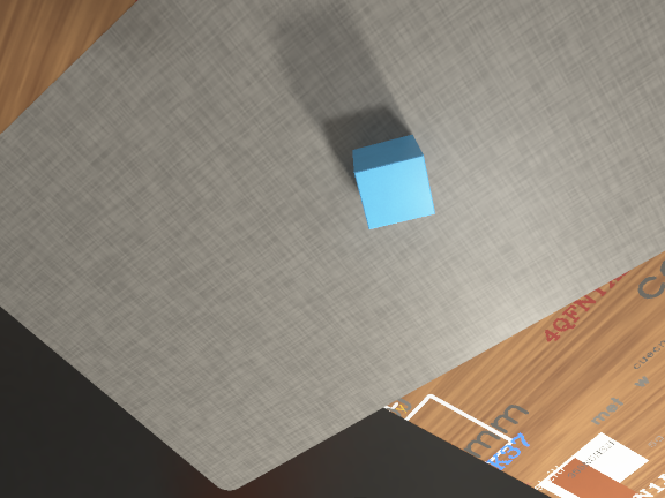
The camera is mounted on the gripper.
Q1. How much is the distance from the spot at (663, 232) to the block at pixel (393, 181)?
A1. 0.195 metres

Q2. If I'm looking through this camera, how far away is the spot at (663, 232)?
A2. 0.338 metres

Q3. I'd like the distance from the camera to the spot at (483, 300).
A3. 0.362 metres

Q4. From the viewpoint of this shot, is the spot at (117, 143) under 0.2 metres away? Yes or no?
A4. no

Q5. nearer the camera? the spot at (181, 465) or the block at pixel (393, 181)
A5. the block at pixel (393, 181)

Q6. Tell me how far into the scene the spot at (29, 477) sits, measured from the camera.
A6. 1.305 metres

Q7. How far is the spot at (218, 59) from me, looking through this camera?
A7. 0.296 metres

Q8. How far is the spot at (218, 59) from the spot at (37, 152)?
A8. 0.131 metres

